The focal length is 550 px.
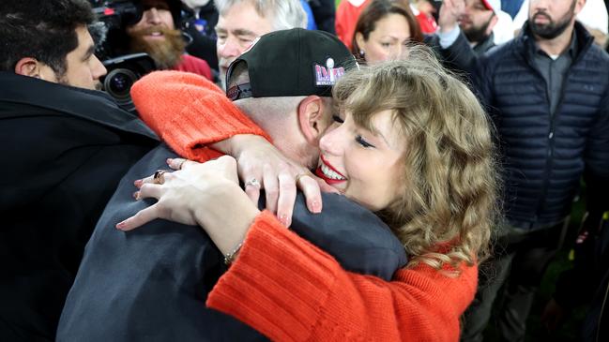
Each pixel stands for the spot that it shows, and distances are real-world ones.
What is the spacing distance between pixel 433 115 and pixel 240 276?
655 millimetres

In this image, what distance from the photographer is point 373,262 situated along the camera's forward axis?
42.4 inches

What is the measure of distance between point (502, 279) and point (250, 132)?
7.09 feet

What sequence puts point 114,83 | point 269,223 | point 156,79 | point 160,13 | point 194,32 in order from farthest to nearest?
1. point 194,32
2. point 160,13
3. point 114,83
4. point 156,79
5. point 269,223

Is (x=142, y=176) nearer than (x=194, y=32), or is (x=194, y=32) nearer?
(x=142, y=176)

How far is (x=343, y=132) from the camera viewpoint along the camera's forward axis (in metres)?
1.39

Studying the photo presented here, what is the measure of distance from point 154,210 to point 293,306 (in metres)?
0.36

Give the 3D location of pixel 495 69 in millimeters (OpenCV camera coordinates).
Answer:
(1035, -548, 2951)

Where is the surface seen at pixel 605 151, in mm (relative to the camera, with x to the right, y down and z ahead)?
(1624, -106, 2941)

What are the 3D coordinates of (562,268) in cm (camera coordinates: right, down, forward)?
(189, 71, 399)

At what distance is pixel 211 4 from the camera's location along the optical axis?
14.3 feet

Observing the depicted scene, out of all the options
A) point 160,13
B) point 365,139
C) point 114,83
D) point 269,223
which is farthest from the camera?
point 160,13

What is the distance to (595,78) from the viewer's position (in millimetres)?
2838

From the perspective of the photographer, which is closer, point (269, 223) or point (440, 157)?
point (269, 223)

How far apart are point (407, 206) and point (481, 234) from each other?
234 millimetres

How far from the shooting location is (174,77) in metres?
1.78

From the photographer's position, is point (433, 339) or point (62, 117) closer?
point (433, 339)

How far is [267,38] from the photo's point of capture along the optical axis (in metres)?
1.56

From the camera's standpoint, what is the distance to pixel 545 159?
2.86 meters

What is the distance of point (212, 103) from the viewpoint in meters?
1.50

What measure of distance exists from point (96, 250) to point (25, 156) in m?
0.43

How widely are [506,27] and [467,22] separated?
0.64 metres

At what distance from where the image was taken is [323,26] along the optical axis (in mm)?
4621
